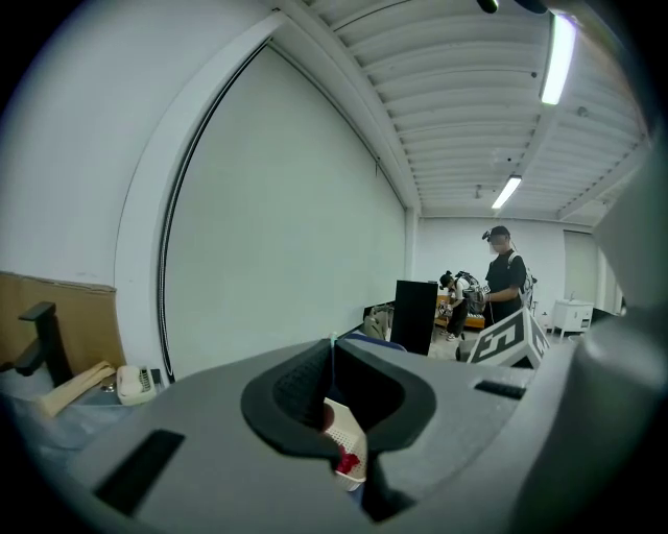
<question>Tell me if the point at 436,292 is farther away than the point at 364,321. (Y/N)</question>
<answer>N</answer>
<question>What is the distance between the camera and the point at 443,203? Measure in m.</question>
<answer>roughly 3.45 meters</answer>
<question>What's the z-distance of the point at 361,267 from the camera? Measure in m.</question>
<answer>roughly 1.63 meters</answer>
